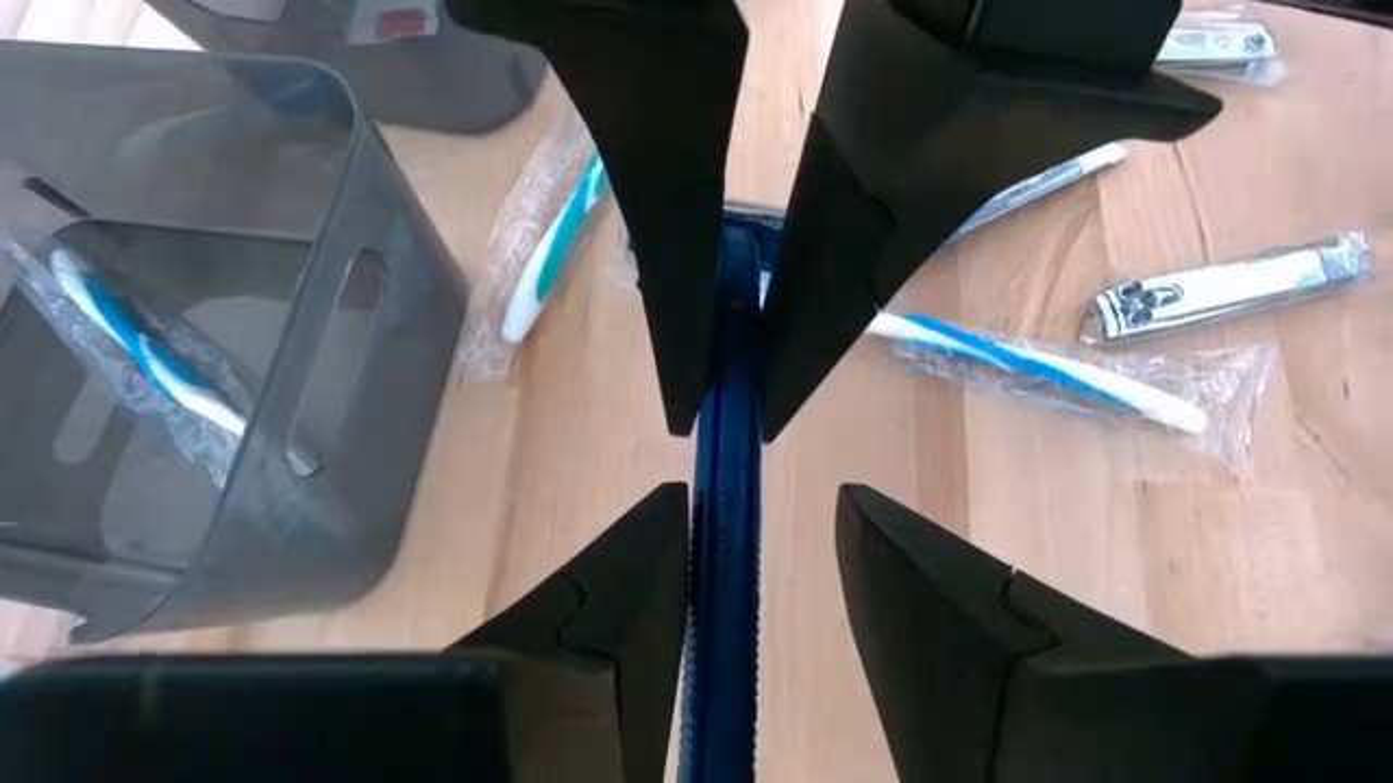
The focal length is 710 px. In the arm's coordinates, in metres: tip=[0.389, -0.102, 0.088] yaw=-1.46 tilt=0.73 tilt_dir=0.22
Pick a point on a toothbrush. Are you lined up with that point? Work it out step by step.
Toothbrush: pixel (921, 329)
Where the gripper would land if lowered straight down: (767, 521)
Offset right in the picture ≈ 0.047 m
Offset up in the picture ≈ 0.072 m
Picture right, in the arm's axes = (cos(yaw), sin(yaw)) = (cos(-1.46), sin(-1.46)) = (0.111, -0.994)
Picture up, in the arm's axes = (-sin(yaw), cos(yaw)) = (0.994, 0.111)
Move = offset right × picture right + offset up × picture up = 0.047 × (0.111, -0.994) + 0.072 × (0.994, 0.111) = (0.077, -0.039) m
Goal = tip + move = (0.389, -0.102) + (0.077, -0.039) = (0.466, -0.141) m
Length of the move = √(0.077² + (-0.039)²) = 0.086 m
Lined up (within 0.02 m)? 0.086 ≥ 0.02, so no
